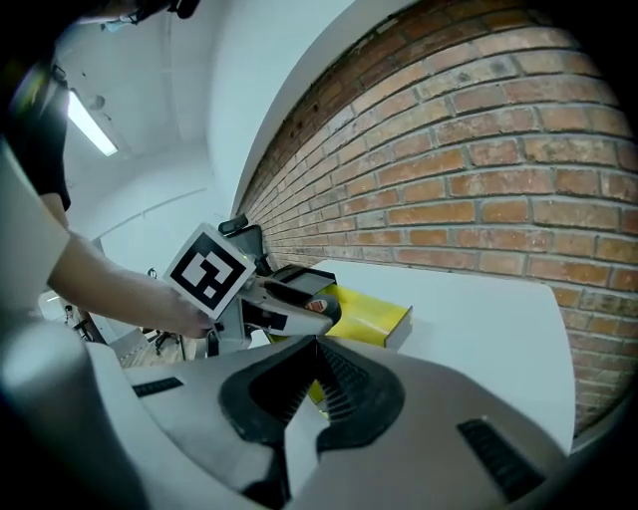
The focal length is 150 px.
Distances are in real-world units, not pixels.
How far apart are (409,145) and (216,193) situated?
2887 millimetres

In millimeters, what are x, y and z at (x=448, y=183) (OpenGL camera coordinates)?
(290, 170, -255)

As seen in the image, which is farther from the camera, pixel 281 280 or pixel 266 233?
pixel 266 233

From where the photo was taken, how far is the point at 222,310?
0.386 ft

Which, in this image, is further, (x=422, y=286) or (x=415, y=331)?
(x=422, y=286)

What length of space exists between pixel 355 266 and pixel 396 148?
41.0 centimetres

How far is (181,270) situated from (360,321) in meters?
0.294

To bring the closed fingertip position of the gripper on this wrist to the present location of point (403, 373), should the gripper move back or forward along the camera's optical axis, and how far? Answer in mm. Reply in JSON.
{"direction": "back", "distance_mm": 56}

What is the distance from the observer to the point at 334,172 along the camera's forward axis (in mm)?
502

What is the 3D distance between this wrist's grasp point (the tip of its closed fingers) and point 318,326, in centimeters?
6.8

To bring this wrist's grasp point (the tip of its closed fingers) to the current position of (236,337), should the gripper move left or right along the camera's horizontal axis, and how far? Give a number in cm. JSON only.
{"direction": "left", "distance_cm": 7.4}

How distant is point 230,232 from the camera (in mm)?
1408

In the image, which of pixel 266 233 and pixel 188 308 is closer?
pixel 188 308

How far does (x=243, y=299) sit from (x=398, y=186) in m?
0.429

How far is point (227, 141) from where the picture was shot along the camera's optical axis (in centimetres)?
93.0

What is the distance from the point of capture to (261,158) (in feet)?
2.692

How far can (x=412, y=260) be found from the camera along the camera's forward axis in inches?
15.95

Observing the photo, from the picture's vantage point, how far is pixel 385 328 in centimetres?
24.5

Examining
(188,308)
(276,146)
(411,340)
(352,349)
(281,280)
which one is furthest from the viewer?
(276,146)

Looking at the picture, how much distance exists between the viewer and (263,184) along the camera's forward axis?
1.031 metres

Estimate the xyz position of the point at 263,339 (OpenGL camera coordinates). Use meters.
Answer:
(-0.129, -0.188, -0.317)

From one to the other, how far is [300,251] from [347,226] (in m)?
0.471

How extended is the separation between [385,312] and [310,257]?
67.4cm

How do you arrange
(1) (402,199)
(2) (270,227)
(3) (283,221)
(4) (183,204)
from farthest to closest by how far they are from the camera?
(4) (183,204)
(2) (270,227)
(3) (283,221)
(1) (402,199)

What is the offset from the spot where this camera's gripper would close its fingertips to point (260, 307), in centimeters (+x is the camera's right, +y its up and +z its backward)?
(-5.1, 0.5, -3.5)

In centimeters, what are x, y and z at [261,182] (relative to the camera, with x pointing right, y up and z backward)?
(-44.1, 59.0, -104.6)

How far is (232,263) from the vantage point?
121 millimetres
